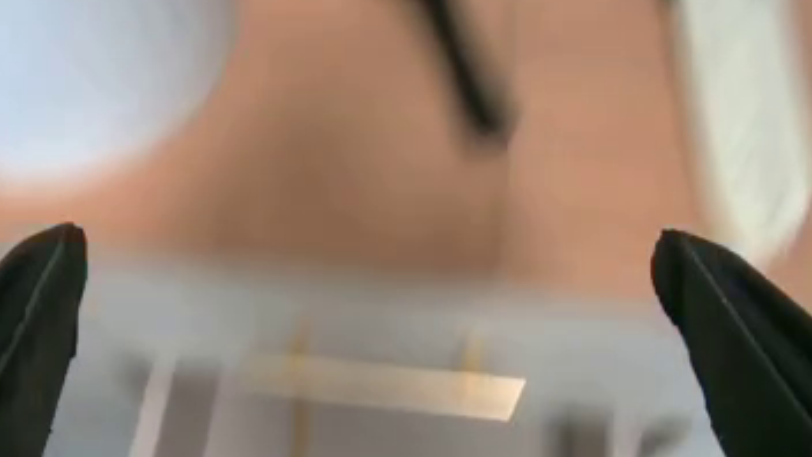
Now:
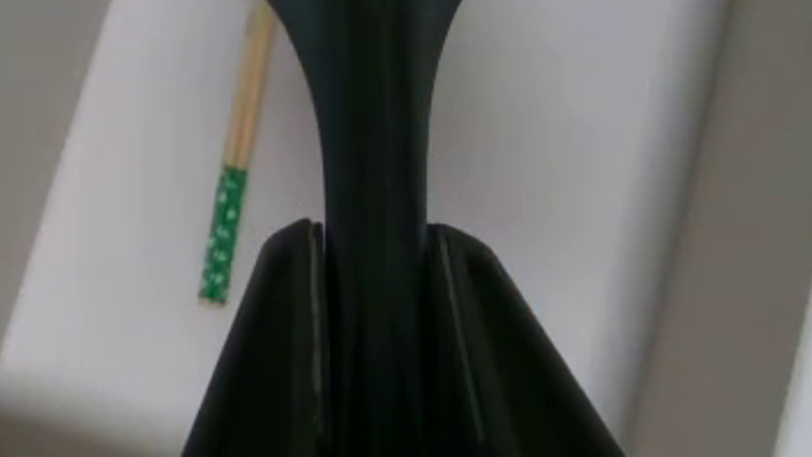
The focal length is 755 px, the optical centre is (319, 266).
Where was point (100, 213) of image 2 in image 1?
out of view
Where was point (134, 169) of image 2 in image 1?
out of view
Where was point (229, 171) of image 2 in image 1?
out of view
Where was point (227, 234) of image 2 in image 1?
out of view
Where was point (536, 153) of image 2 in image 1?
out of view
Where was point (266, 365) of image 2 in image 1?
on the gripper
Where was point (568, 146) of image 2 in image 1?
out of view
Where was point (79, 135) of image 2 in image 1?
out of view
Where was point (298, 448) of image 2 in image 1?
out of view
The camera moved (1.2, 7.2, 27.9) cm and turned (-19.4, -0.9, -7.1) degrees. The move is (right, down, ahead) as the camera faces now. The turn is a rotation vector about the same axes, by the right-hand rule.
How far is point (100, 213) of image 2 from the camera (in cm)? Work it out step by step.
In image 1: out of view, so can't triangulate
Depth ~ 40.6 cm
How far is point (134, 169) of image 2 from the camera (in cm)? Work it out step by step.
In image 1: out of view, so can't triangulate
Depth ~ 40.7 cm
